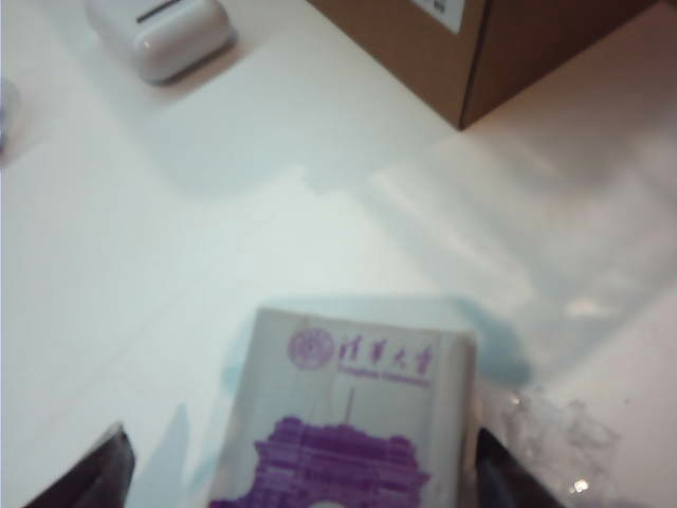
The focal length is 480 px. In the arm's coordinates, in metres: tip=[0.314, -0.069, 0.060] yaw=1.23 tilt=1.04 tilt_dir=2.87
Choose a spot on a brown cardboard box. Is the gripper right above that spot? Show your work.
Brown cardboard box: pixel (497, 48)
Where the gripper would land: (304, 450)
Offset right in the picture ≈ 0.053 m
Offset up in the picture ≈ 0.116 m
Picture right, in the arm's axes = (cos(yaw), sin(yaw)) = (cos(1.23), sin(1.23)) = (0.334, 0.942)
Picture up, in the arm's axes = (-sin(yaw), cos(yaw)) = (-0.942, 0.334)
Move = offset right × picture right + offset up × picture up = 0.053 × (0.334, 0.942) + 0.116 × (-0.942, 0.334) = (-0.092, 0.089) m
Goal = tip + move = (0.314, -0.069) + (-0.092, 0.089) = (0.222, 0.020) m
Length of the move = √((-0.092)² + 0.089²) = 0.128 m
Lined up (within 0.02 m)? 0.128 ≥ 0.02, so no
